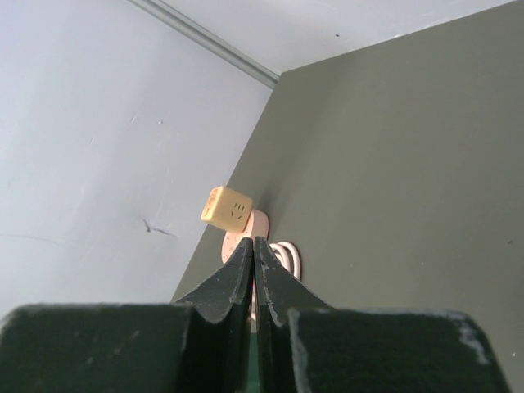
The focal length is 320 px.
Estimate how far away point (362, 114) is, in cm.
39.9
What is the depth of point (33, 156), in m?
0.691
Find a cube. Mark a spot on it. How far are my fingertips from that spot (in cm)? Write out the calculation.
Where the fingertips would meet: pixel (253, 242), depth ≈ 14.9 cm
Cube: pixel (228, 208), depth ≈ 48.3 cm
Forward = object depth - fingertip depth = 48.3 - 14.9 = 33.4 cm
Right of the fingertips ≈ -4.7 cm
Down from the fingertips ≈ -0.6 cm
Straight-line distance = √(forward² + right² + down²) = √(33.4² + (-4.7)² + (-0.6)²) = 33.7 cm
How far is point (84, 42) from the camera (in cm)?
66.5
